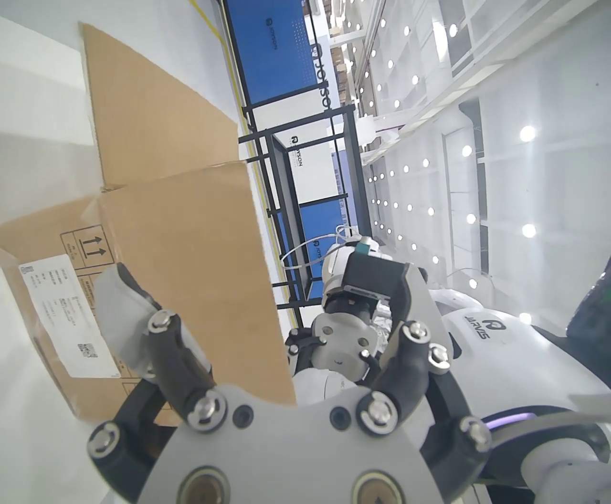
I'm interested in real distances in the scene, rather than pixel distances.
> Could you work out the distance between the spot at pixel column 466, row 120 and the spot at pixel column 511, row 404? Reply in plain English.
roughly 6173mm
> Let me know the depth of the spot at pixel column 176, row 123. Reply in plain English.
Depth: 247mm.
> How far does the spot at pixel column 511, row 404 lie from the point of view of this shot? Reply in plain English.
Depth: 280mm.
> From where this photo was taken, how far away is the spot at pixel column 274, row 138? Reply in plain English.
It's 988mm away.
> quick check: the spot at pixel column 513, row 351 or the spot at pixel column 482, row 150 closer to cam? Reply in plain English.
Going with the spot at pixel column 513, row 351.
> Let me know the depth of the spot at pixel column 466, row 120. Reply in plain English.
About 4516mm from the camera.
